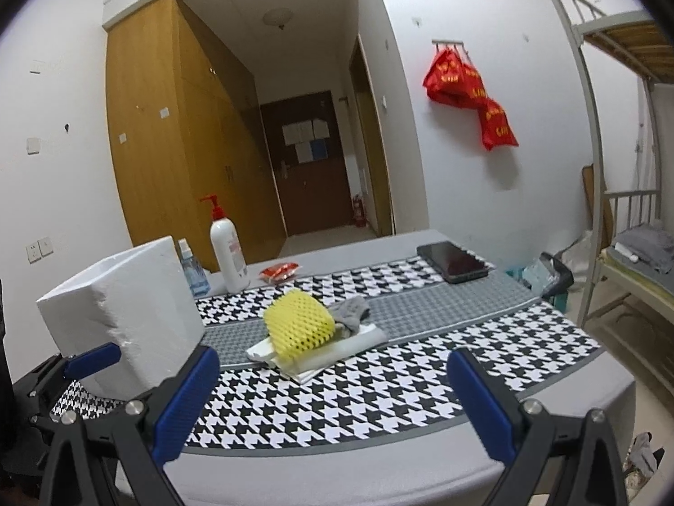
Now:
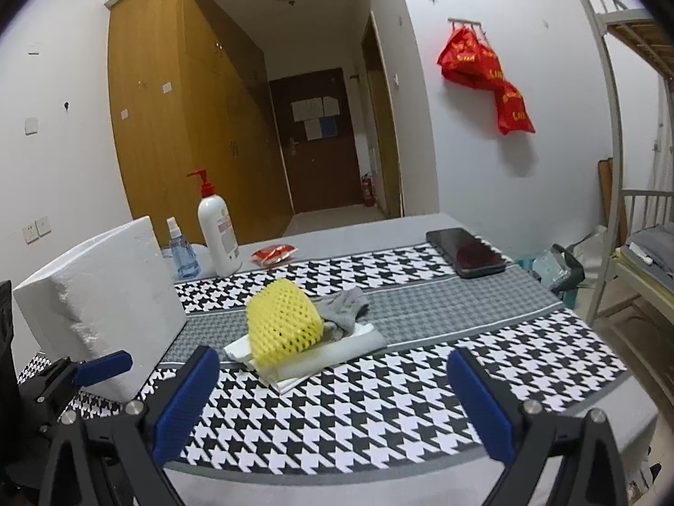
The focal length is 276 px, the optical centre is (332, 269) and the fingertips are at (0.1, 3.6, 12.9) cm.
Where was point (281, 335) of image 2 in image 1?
[300, 333]
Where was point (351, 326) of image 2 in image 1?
[357, 326]
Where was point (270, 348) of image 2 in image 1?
[291, 344]
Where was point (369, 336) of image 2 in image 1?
[373, 333]
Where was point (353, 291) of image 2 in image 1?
[356, 298]
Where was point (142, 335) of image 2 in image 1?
[167, 343]
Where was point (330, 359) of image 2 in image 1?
[341, 354]
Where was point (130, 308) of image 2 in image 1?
[158, 318]
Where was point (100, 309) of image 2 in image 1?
[133, 317]
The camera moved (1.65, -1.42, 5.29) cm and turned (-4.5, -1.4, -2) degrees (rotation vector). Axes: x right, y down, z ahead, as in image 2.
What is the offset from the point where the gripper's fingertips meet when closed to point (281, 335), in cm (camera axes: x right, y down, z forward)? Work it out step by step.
Match in image 1: (300, 333)
Lens distortion: small
With the camera's turn undone = (300, 333) rotated by (4.5, 1.4, 2) degrees = (305, 309)
Shift in y = 309 - 335 = -26 px
Pixels from centre = 309 - 269 = 40 px
Depth = (focal length * move down - pixels from centre * move ahead) / shift = (276 * (-1.42) - 40 * 5.29) / (-26) = (-391.92 - 211.6) / (-26) = -603.52 / (-26) = 23.2 cm
Right of the camera ≈ -4.4 cm
Down from the camera ≈ 5.7 cm
From the fingertips = (right, down, depth) - fingertips = (-4.4, 5.7, 23.2) - (0.1, 3.6, 12.9) = (-4.5, 2.1, 10.3) cm
If I closed now, would that point be between the fingertips? no
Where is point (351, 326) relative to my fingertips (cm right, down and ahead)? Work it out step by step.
Match in image 1: (357, 326)
Lens distortion: small
With the camera's turn undone = (357, 326) rotated by (4.5, 1.4, 2) degrees = (362, 305)
Shift in y = 305 - 326 = -21 px
Pixels from centre = 305 - 269 = 36 px
Depth = (focal length * move down - pixels from centre * move ahead) / shift = (276 * (-1.42) - 36 * 5.29) / (-21) = (-391.92 - 190.44) / (-21) = -582.36 / (-21) = 27.7 cm
Right of the camera = (x - centre x) * depth / focal length = (351 - 332) * 27.7 / 276 = 1.9 cm
Down from the camera = (y - centre y) * depth / focal length = (326 - 269) * 27.7 / 276 = 5.7 cm
From the fingertips = (right, down, depth) - fingertips = (1.9, 5.7, 27.7) - (0.1, 3.6, 12.9) = (1.8, 2.1, 14.8) cm
If I closed now, would that point be between the fingertips? no
